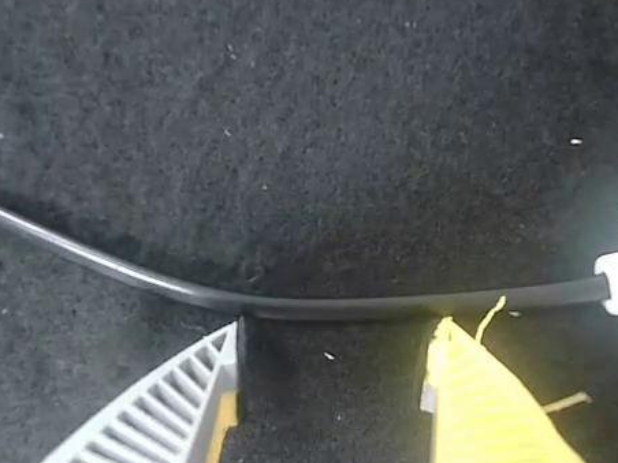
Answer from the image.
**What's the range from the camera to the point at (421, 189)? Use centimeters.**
12.3 centimeters.

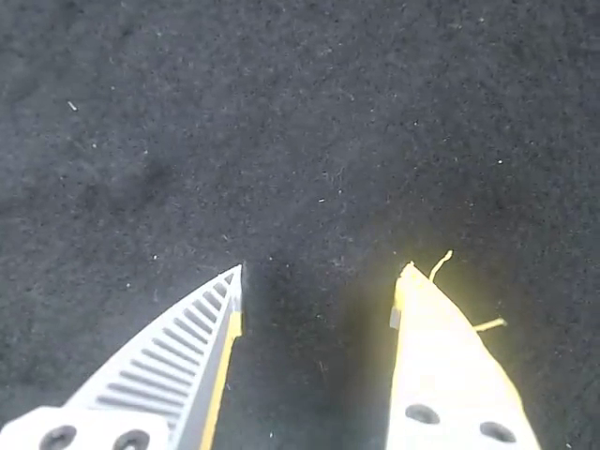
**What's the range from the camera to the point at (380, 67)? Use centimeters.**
13.9 centimeters.

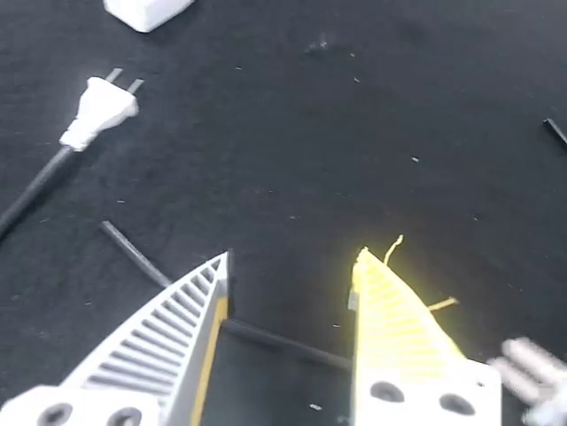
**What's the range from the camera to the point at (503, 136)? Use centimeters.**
26.1 centimeters.

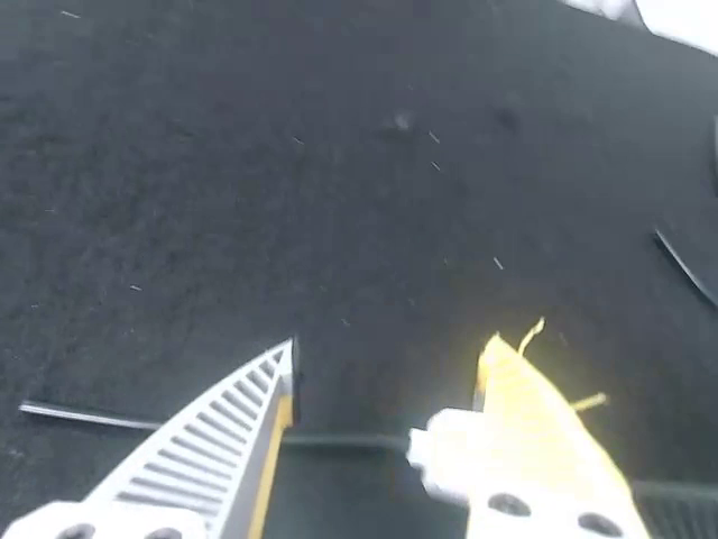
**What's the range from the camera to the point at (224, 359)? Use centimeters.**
19.5 centimeters.

